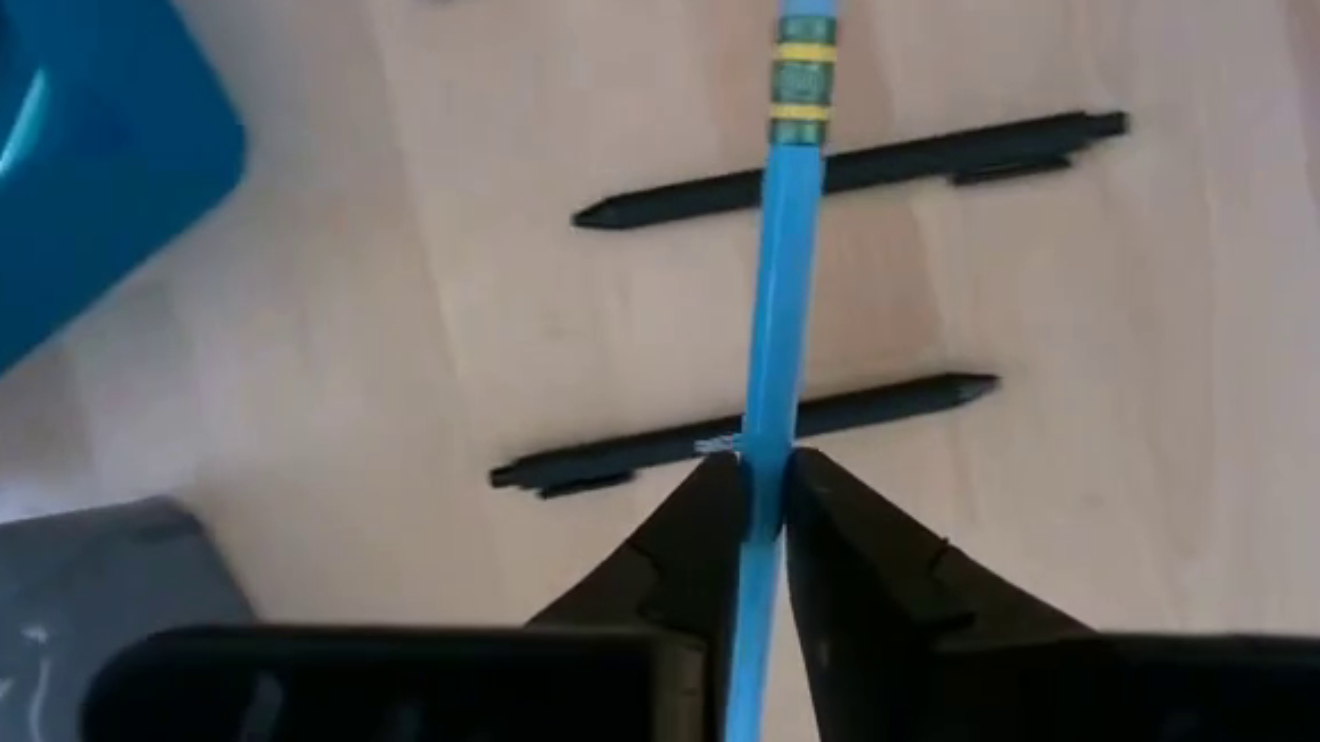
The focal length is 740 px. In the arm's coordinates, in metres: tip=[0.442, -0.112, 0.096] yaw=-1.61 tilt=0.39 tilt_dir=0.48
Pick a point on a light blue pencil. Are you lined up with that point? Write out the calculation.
Light blue pencil: at (770, 327)
Spot straight below the gripper: (805, 423)
Gap right in the image ≈ 0.002 m
Gap up in the image ≈ 0.023 m
Image right, in the arm's axes = (cos(yaw), sin(yaw)) = (cos(-1.61), sin(-1.61)) = (-0.039, -0.999)
Image up, in the arm's axes = (-sin(yaw), cos(yaw)) = (0.999, -0.039)
Move = gap right × image right + gap up × image up = 0.002 × (-0.039, -0.999) + 0.023 × (0.999, -0.039) = (0.023, -0.003) m
Goal = tip + move = (0.442, -0.112) + (0.023, -0.003) = (0.465, -0.115) m
Length of the move = √(0.023² + (-0.003)²) = 0.023 m
Lined up (within 0.02 m)? 0.023 ≥ 0.02, so no
